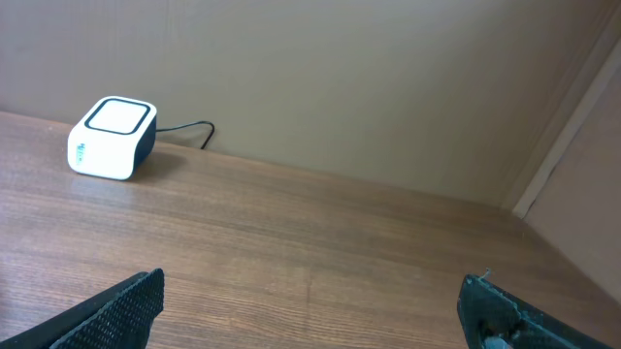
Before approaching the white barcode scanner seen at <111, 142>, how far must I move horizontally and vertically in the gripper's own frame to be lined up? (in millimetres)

279 to the left / 71 down

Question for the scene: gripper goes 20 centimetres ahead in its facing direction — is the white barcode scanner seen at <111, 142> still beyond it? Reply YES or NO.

YES

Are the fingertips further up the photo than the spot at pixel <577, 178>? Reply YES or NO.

NO

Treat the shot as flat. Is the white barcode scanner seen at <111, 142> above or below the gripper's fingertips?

above

